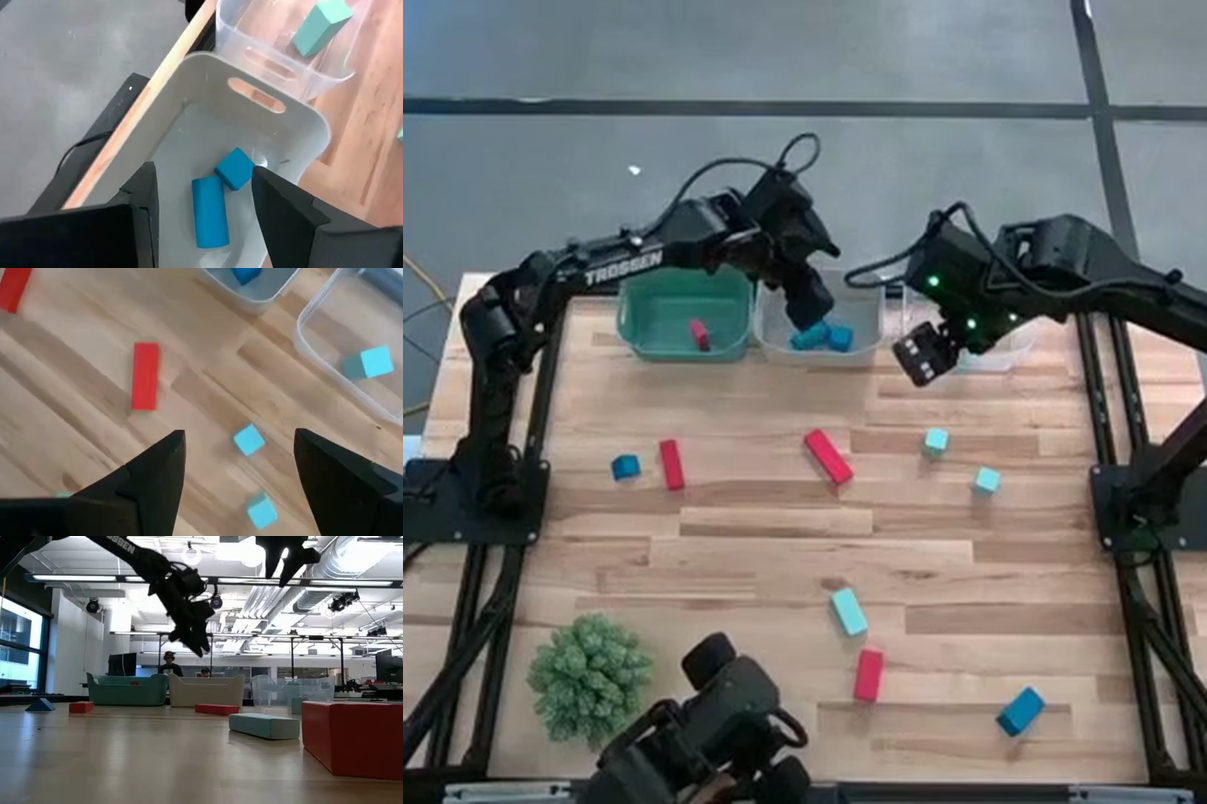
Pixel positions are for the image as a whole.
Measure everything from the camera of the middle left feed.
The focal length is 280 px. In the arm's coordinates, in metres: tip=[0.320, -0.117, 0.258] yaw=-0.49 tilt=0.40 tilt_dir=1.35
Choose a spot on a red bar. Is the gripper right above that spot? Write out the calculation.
Red bar: pixel (145, 374)
Spot straight below the gripper: (248, 412)
Error right in the image: about -0.139 m
Error up in the image: about 0.052 m
Image right, in the arm's axes = (cos(yaw), sin(yaw)) = (cos(-0.49), sin(-0.49)) = (0.882, -0.471)
Image up, in the arm's axes = (-sin(yaw), cos(yaw)) = (0.471, 0.882)
Move = error right * image right + error up * image up = -0.139 * (0.882, -0.471) + 0.052 * (0.471, 0.882) = (-0.098, 0.111) m
Target = tip + move = (0.320, -0.117) + (-0.098, 0.111) = (0.222, -0.006) m
Length of the move = sqrt((-0.098)^2 + 0.111^2) = 0.148 m
Lined up (within 0.02 m)? 0.148 >= 0.02, so no
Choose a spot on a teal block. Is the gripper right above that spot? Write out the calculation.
Teal block: pixel (376, 362)
Spot straight below the gripper: (248, 412)
Error right in the image: about 0.145 m
Error up in the image: about 0.060 m
Image right, in the arm's axes = (cos(yaw), sin(yaw)) = (cos(-0.49), sin(-0.49)) = (0.882, -0.471)
Image up, in the arm's axes = (-sin(yaw), cos(yaw)) = (0.471, 0.882)
Move = error right * image right + error up * image up = 0.145 * (0.882, -0.471) + 0.060 * (0.471, 0.882) = (0.156, -0.015) m
Target = tip + move = (0.320, -0.117) + (0.156, -0.015) = (0.476, -0.132) m
Length of the move = sqrt(0.156^2 + (-0.015)^2) = 0.157 m
Lined up (within 0.02 m)? 0.157 >= 0.02, so no
